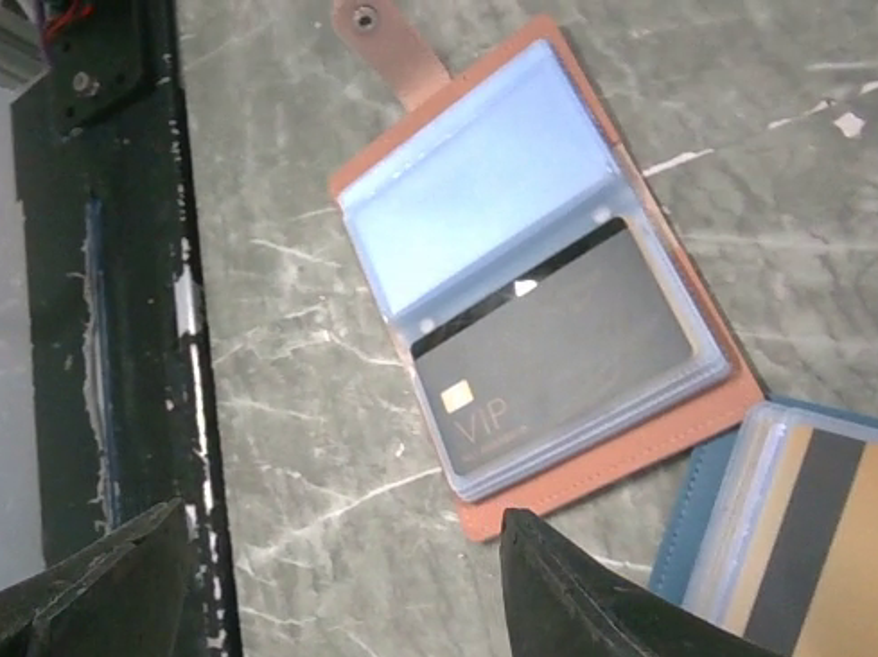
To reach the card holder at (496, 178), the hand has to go right.
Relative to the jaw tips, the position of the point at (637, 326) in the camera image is higher.
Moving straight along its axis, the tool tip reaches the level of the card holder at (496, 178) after 6.3 inches.
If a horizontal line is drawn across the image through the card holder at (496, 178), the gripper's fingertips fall below it.
